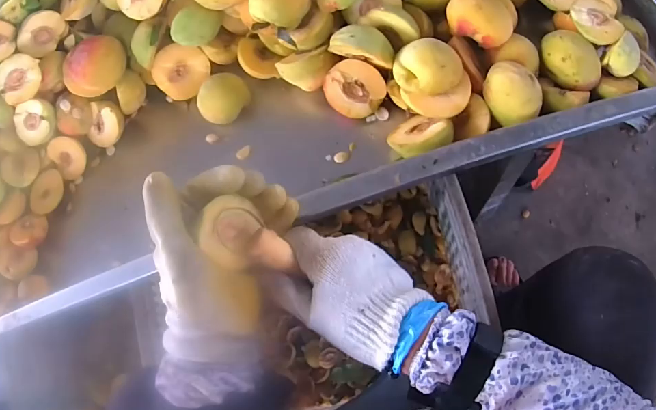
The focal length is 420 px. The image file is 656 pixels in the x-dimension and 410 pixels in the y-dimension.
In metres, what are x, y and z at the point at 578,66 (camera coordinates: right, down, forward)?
(0.237, -0.138, 0.328)

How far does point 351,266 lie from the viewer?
0.945ft

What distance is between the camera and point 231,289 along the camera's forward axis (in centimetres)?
27.9

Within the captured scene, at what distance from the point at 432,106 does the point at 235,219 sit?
0.19 m

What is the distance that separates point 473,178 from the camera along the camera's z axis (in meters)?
0.67

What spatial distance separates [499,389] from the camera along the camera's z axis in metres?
0.24

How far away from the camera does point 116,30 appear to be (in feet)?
1.35

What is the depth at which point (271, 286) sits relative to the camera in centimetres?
29.7

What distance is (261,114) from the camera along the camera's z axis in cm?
44.4

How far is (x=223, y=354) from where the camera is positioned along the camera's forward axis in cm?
26.6

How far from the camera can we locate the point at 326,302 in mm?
283

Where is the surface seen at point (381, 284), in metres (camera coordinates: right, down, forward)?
(0.037, 0.054, 0.287)

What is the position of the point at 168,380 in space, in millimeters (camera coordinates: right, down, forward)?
(-107, 118, 253)
